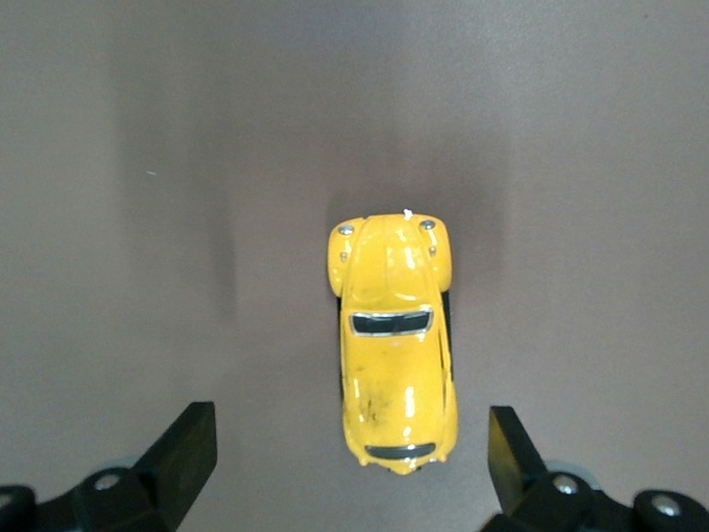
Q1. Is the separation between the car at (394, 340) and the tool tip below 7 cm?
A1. yes

